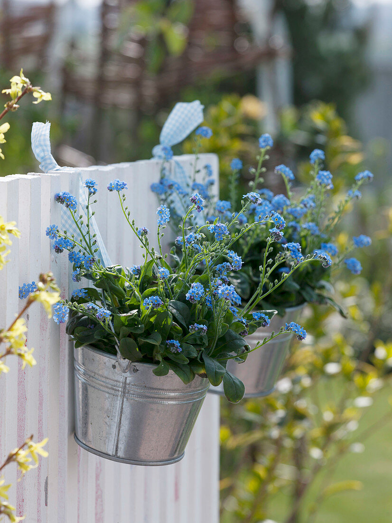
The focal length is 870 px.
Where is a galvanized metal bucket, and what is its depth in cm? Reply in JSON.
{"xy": [133, 410], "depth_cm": 91.8}
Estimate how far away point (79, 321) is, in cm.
94.1
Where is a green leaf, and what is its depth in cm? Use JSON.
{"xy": [213, 370], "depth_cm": 89.2}
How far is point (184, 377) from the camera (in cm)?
88.5
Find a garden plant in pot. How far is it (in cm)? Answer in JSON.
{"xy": [155, 332], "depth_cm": 88.8}
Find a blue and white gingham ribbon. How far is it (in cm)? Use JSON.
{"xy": [81, 197], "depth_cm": 100.2}
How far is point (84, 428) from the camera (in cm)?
97.0
